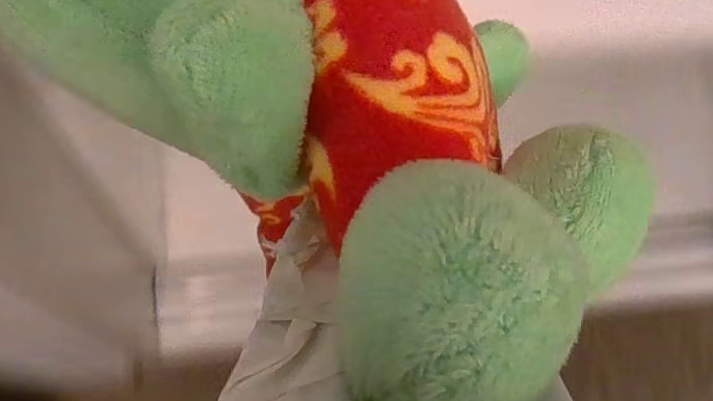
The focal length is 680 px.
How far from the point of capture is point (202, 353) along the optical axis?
0.832m

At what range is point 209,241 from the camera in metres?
0.810

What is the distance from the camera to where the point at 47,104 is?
431 millimetres

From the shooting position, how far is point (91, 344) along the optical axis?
24.28 inches

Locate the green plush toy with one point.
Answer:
(377, 171)

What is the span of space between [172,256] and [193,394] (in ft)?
0.574

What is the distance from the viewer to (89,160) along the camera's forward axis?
516mm

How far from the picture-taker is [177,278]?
31.29 inches

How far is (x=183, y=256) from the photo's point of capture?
0.801 metres

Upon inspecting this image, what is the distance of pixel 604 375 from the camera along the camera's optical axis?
899 mm

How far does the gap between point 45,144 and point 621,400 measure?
77.2 cm

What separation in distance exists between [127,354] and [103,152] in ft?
0.892

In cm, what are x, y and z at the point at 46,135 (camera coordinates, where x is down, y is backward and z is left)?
(-4.3, -43.7, 20.5)

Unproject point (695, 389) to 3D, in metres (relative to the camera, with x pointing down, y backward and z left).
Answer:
(0.251, -0.909, -0.448)
